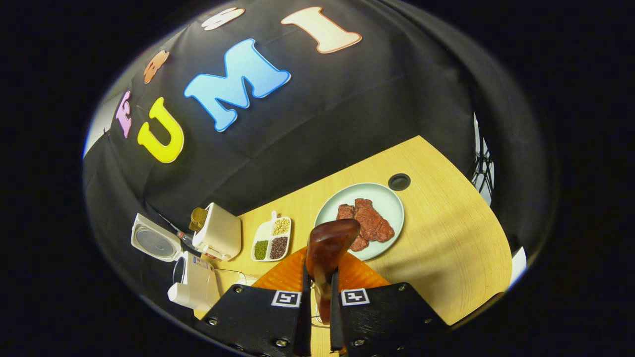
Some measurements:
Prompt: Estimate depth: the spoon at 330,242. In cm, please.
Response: 8.0

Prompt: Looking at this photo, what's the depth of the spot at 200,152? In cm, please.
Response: 52.7

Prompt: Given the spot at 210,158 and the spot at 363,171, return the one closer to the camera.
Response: spot at 363,171

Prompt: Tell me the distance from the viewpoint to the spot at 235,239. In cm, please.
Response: 48.0

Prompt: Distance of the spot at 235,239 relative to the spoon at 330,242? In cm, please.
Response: 54.2

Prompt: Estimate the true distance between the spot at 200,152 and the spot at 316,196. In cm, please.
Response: 53.1

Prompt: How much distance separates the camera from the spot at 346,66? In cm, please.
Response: 35.8

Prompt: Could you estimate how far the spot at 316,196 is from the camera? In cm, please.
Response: 48.1

